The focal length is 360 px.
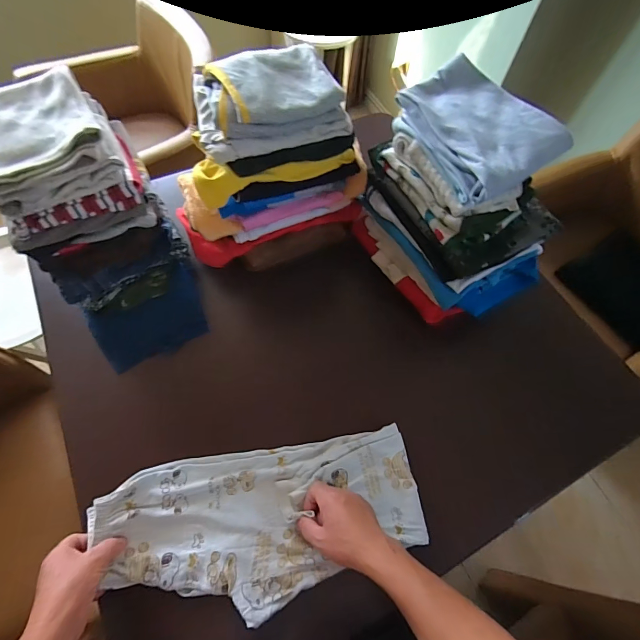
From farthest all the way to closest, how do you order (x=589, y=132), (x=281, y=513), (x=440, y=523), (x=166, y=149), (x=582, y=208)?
(x=589, y=132) → (x=582, y=208) → (x=166, y=149) → (x=440, y=523) → (x=281, y=513)

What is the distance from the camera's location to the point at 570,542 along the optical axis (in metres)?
1.28

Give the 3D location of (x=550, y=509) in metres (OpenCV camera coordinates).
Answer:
(0.832, 0.684, 1.302)

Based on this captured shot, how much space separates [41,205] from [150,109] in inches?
48.49

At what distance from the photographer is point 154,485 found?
57.1 centimetres

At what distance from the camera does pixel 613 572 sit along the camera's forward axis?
1235 millimetres

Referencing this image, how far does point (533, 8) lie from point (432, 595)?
1700mm

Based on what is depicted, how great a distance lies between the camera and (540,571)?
1.24 metres

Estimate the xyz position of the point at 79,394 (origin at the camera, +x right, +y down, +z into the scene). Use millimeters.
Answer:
(-468, 146, 704)

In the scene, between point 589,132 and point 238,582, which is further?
point 589,132

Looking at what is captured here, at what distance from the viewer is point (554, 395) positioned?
79.4cm

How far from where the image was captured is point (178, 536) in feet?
1.79

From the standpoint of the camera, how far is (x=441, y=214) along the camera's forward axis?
0.57m

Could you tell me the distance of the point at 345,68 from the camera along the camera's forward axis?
189.8 centimetres

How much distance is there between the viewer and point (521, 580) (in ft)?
3.32

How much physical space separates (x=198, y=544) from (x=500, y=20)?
187.6 centimetres

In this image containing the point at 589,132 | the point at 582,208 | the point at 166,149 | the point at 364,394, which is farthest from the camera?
the point at 589,132

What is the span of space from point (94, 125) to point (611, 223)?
55.76 inches

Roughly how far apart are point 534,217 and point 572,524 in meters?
1.26

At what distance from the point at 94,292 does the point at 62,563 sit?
0.40m

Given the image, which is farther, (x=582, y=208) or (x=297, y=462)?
(x=582, y=208)

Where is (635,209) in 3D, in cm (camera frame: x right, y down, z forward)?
(97.7, -34.4, 112.1)

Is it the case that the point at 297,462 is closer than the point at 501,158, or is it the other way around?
the point at 501,158
